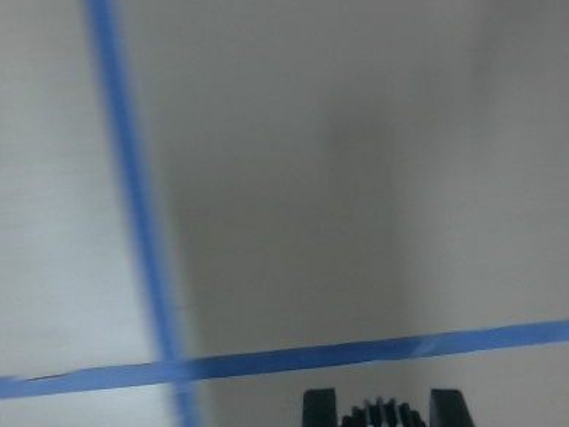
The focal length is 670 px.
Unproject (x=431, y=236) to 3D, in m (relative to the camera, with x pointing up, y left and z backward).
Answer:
(-0.009, -0.059, -0.269)

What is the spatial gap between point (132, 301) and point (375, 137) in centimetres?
11.8

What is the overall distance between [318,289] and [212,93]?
8.9 centimetres

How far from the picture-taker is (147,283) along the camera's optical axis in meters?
0.276

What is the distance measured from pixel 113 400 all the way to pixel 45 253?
2.70 inches

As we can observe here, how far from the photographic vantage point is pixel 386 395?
288 mm

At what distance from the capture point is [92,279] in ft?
0.905

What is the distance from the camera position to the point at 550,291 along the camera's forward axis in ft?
0.899

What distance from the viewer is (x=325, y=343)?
282 millimetres

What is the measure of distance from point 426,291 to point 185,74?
0.423 feet

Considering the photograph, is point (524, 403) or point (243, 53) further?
point (524, 403)

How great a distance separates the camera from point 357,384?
287 millimetres

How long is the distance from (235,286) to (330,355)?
0.049 meters

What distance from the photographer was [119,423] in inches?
11.55

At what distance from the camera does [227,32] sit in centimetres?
24.9

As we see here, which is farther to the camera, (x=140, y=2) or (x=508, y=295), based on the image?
(x=508, y=295)

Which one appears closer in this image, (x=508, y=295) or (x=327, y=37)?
(x=327, y=37)

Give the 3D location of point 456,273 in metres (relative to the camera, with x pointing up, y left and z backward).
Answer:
(-0.025, -0.070, -0.273)

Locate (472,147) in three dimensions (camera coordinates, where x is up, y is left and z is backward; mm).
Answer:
(26, -74, -259)

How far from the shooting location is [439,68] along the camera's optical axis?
0.823 ft

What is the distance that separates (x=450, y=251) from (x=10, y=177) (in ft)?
0.573
